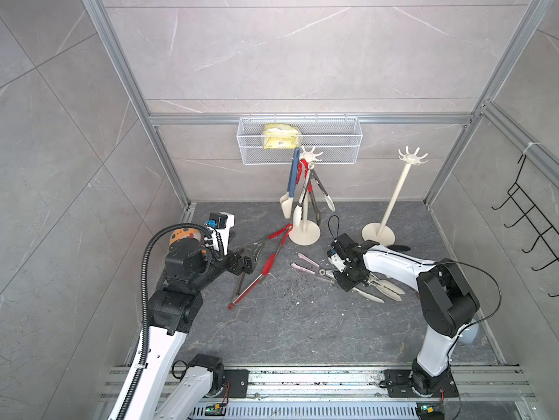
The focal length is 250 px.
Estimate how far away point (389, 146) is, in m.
1.039
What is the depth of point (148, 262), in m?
0.453
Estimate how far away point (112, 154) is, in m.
0.777
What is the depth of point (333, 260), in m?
0.890
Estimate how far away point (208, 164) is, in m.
1.103
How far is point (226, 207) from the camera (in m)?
1.219
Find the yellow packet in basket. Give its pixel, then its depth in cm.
(277, 136), 88.8 cm
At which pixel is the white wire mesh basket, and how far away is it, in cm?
(274, 140), 87.5 cm
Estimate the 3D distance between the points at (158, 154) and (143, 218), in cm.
27.8
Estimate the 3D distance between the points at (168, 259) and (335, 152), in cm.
74.7
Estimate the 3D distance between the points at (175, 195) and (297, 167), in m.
0.697
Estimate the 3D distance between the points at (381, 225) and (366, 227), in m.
0.094
